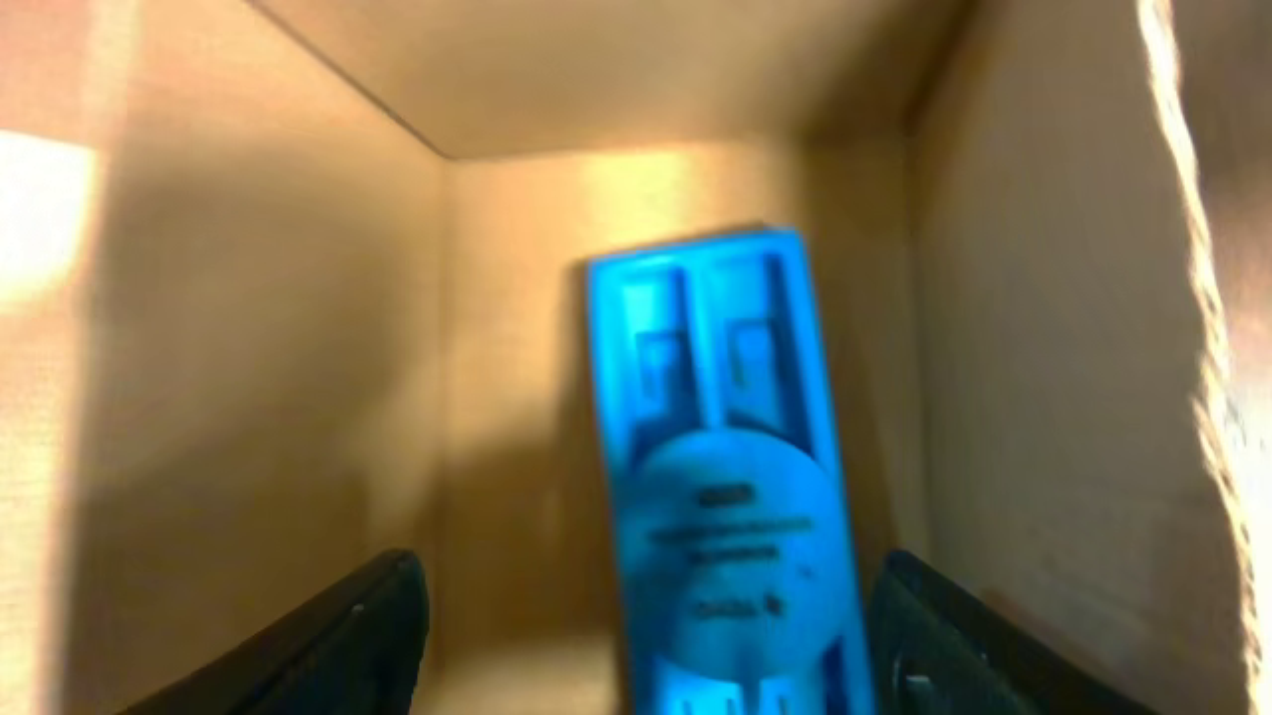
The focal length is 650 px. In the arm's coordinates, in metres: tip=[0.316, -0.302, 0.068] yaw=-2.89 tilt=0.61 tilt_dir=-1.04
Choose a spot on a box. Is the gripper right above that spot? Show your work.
Box: pixel (368, 165)
Where the gripper would land: (672, 545)
Offset right in the image ≈ -0.074 m
Offset up in the image ≈ 0.086 m
Image right, in the arm's axes = (cos(yaw), sin(yaw)) = (cos(-2.89), sin(-2.89)) = (-0.969, -0.249)
Image up, in the arm's axes = (-sin(yaw), cos(yaw)) = (0.249, -0.969)
Move = offset right × image right + offset up × image up = -0.074 × (-0.969, -0.249) + 0.086 × (0.249, -0.969) = (0.093, -0.065) m
Target = tip + move = (0.316, -0.302) + (0.093, -0.065) = (0.409, -0.367) m
Length of the move = √(0.093² + (-0.065)²) = 0.113 m
Lined up (within 0.02 m)? 0.113 ≥ 0.02, so no
